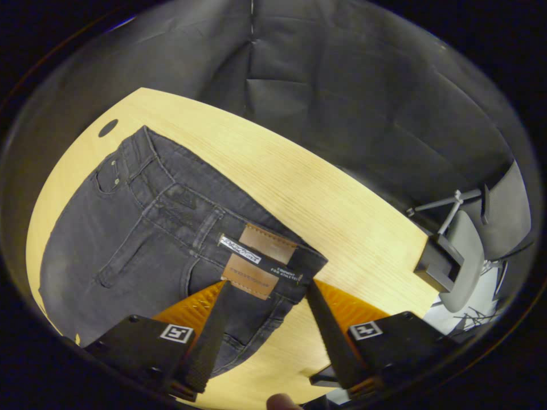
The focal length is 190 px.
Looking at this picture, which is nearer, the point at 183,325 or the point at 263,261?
the point at 183,325

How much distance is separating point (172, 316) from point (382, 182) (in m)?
1.101

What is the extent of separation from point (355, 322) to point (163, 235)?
0.173 metres

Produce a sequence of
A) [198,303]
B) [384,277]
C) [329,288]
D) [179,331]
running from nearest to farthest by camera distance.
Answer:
1. [179,331]
2. [198,303]
3. [329,288]
4. [384,277]

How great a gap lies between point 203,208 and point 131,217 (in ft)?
0.294

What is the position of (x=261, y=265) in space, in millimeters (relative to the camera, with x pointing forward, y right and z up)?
(142, -10, -55)

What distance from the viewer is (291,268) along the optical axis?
0.142 metres

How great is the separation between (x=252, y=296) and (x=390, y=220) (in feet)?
0.513

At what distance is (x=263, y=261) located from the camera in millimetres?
143

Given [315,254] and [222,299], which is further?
[315,254]

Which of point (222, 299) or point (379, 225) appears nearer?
point (222, 299)

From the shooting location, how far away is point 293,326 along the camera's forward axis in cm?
12.9

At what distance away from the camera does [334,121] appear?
655mm

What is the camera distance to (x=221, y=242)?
149 mm

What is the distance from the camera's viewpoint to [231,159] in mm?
178

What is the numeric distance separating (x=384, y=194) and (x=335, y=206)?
1.059 m

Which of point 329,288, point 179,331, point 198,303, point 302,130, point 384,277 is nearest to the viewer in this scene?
point 179,331

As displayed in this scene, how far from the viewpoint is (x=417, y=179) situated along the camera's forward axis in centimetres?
76.1

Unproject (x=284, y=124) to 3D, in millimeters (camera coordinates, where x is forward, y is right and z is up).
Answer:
(746, 50, 408)

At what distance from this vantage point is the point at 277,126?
30.16 inches

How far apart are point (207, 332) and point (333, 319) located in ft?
0.226

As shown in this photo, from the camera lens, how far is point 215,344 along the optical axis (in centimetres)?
7.0

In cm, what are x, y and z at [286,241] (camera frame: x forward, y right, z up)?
(14.9, 1.1, -3.5)
